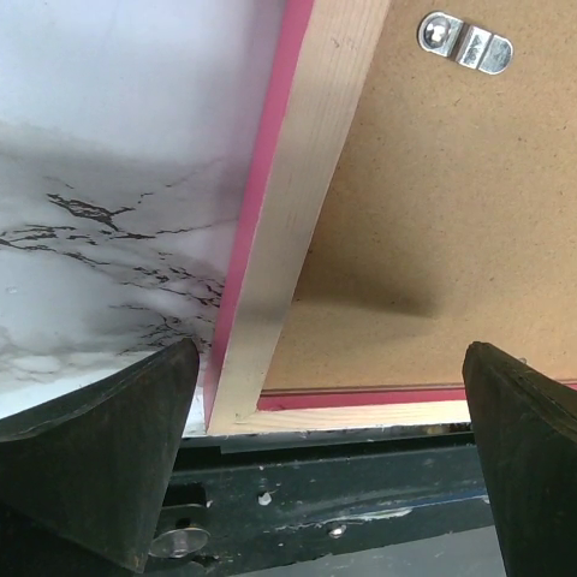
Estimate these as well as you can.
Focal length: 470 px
Project the fingertip-to-metal clip @ (485,51) vector onto the approach axis: how long is it?
A) 6.9 cm
B) 3.6 cm
B
Which way is the metal clip @ (485,51) from the gripper, left or right?
A) right
B) left
A
